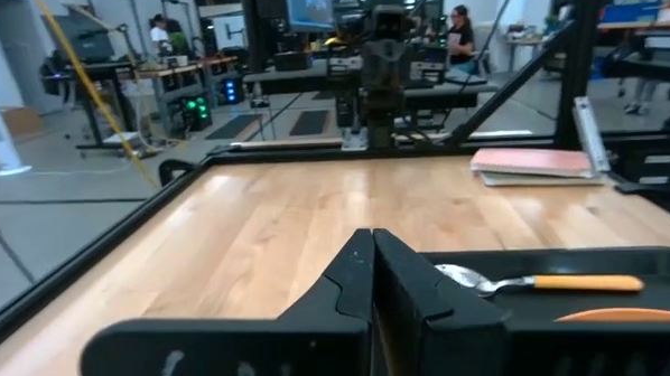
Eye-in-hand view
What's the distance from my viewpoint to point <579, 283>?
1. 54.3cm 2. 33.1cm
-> 2. 33.1cm
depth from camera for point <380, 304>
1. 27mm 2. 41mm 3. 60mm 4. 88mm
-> 4. 88mm
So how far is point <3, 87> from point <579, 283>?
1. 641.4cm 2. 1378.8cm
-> 1. 641.4cm
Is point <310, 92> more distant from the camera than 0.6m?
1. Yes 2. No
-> 1. Yes
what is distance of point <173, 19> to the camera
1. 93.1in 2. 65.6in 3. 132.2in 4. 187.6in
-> 4. 187.6in
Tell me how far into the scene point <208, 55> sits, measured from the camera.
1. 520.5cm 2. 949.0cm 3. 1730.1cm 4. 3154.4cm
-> 1. 520.5cm
